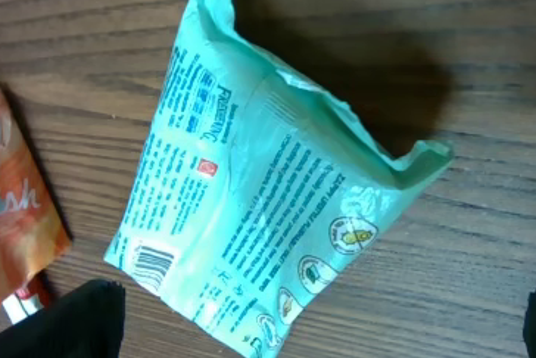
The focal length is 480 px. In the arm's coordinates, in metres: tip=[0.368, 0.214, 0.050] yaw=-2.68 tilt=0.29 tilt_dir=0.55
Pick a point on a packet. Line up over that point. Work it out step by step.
Packet: pixel (270, 190)
Going straight down, the gripper lands at: (356, 233)
Offset right in the picture ≈ -0.025 m
Offset up in the picture ≈ 0.003 m
Picture right, in the arm's axes = (cos(yaw), sin(yaw)) = (cos(-2.68), sin(-2.68)) = (-0.895, -0.445)
Picture up, in the arm's axes = (-sin(yaw), cos(yaw)) = (0.445, -0.895)
Move = offset right * picture right + offset up * picture up = -0.025 * (-0.895, -0.445) + 0.003 * (0.445, -0.895) = (0.024, 0.008) m
Goal = tip + move = (0.368, 0.214) + (0.024, 0.008) = (0.392, 0.222) m
Distance to move = sqrt(0.024^2 + 0.008^2) = 0.025 m
Lined up before moving (within 0.02 m)? 0.025 >= 0.02, so no
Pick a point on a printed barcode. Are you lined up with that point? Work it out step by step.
Printed barcode: pixel (152, 261)
Going straight down, the gripper lands at: (356, 233)
Offset right in the picture ≈ -0.075 m
Offset up in the picture ≈ -0.041 m
Picture right, in the arm's axes = (cos(yaw), sin(yaw)) = (cos(-2.68), sin(-2.68)) = (-0.895, -0.445)
Picture up, in the arm's axes = (-sin(yaw), cos(yaw)) = (0.445, -0.895)
Move = offset right * picture right + offset up * picture up = -0.075 * (-0.895, -0.445) + (-0.041) * (0.445, -0.895) = (0.049, 0.070) m
Goal = tip + move = (0.368, 0.214) + (0.049, 0.070) = (0.417, 0.284) m
Distance to move = sqrt(0.049^2 + 0.070^2) = 0.085 m
Lined up (within 0.02 m)? 0.085 >= 0.02, so no
